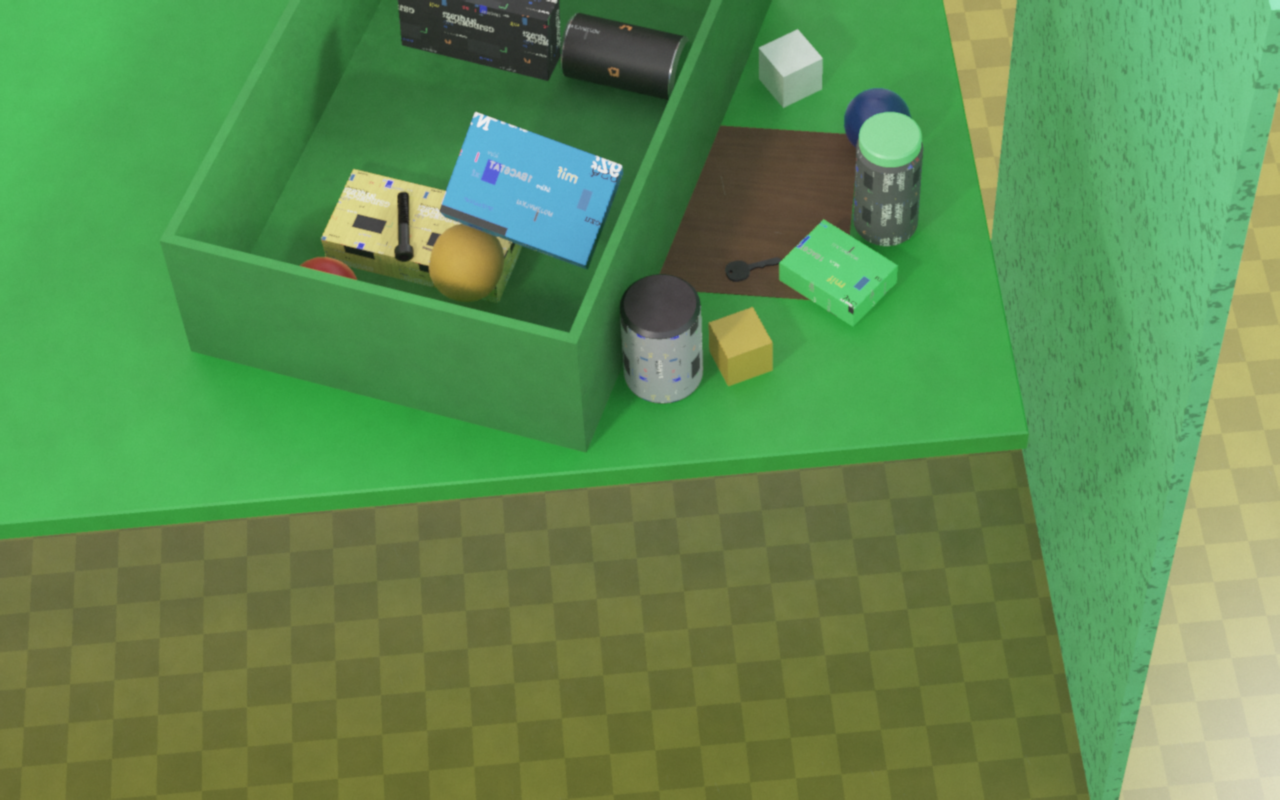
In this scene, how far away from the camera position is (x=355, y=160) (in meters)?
2.804

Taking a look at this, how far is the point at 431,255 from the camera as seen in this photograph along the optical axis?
8.586 feet

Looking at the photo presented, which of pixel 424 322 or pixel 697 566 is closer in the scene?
pixel 424 322

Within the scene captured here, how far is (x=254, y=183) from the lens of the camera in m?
2.704

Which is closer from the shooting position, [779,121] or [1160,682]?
[779,121]

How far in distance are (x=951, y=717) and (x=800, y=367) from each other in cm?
84.5

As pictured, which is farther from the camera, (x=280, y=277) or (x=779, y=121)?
(x=779, y=121)

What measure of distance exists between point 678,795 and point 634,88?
0.920 meters

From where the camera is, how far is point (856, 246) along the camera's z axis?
268.4 centimetres

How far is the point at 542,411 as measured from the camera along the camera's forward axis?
256.1 centimetres

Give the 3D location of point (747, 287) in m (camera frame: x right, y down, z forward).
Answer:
(0.103, -0.108, 2.696)

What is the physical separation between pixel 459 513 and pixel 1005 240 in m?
0.772

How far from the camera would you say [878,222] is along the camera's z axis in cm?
268.6

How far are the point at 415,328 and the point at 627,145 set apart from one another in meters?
0.390

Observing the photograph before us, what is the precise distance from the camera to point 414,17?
9.130ft

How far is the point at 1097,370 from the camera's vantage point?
2.988 metres

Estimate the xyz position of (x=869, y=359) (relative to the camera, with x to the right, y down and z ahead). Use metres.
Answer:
(0.216, -0.038, 2.643)
